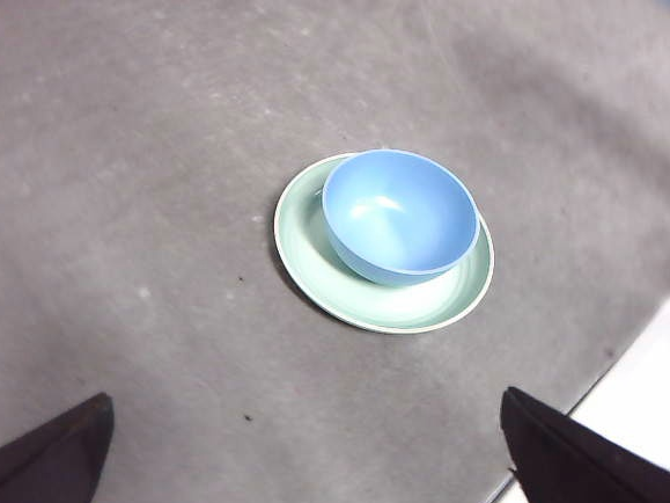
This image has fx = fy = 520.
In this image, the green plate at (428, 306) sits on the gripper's right.
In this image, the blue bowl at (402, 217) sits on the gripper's right.
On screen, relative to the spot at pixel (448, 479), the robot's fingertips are higher.
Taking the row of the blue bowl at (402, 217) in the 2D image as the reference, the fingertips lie below it.
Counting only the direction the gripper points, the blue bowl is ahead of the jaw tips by 0.387 m.
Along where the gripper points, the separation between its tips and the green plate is 0.319 m.
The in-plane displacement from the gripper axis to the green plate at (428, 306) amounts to 0.104 m to the right and 0.114 m down.
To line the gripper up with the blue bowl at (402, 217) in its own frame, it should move 0.087 m to the right and 0.050 m down.
